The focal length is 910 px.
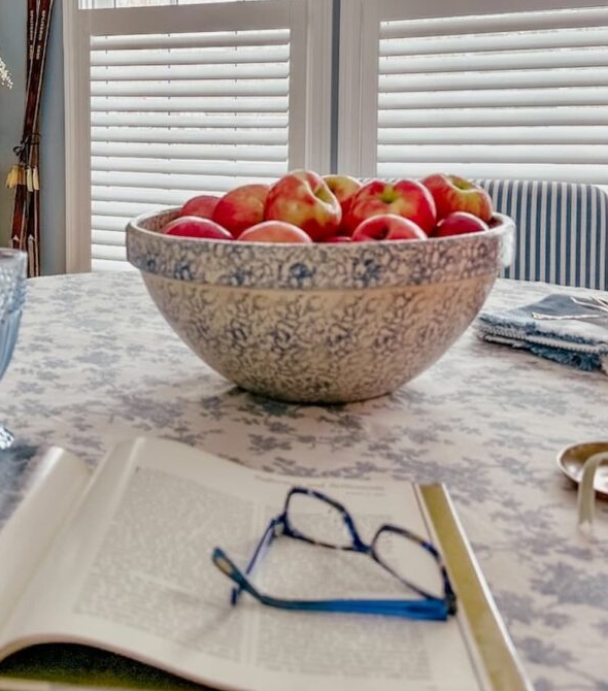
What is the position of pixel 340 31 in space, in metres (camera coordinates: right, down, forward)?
(0.11, -0.95, 2.70)

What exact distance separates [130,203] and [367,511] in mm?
2584

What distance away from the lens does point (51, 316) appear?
4.19ft

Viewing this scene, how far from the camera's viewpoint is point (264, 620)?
0.47m

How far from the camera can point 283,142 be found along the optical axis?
9.17 feet

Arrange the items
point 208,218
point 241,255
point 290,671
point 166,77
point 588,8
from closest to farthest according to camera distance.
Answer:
point 290,671
point 241,255
point 208,218
point 588,8
point 166,77

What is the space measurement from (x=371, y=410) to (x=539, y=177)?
6.06 feet

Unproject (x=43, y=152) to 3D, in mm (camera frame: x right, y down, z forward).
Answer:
(-921, -683, 3128)

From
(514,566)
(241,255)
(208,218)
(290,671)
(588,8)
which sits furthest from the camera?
(588,8)

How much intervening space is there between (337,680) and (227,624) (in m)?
0.06

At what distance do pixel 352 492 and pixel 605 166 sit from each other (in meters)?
2.09

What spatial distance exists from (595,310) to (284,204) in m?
0.53

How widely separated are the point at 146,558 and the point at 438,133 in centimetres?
229

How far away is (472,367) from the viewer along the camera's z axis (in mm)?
1054

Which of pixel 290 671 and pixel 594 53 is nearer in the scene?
pixel 290 671

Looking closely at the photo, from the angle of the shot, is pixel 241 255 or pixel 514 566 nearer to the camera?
pixel 514 566

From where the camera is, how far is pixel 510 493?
2.27ft

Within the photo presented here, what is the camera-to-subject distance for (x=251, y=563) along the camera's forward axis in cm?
52

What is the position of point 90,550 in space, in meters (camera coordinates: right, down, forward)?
(-0.12, 0.11, 0.51)

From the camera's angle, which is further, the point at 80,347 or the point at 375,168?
the point at 375,168

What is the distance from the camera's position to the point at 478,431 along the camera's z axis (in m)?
0.84

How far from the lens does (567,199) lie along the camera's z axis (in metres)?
1.86

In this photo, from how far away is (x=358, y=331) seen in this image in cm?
80
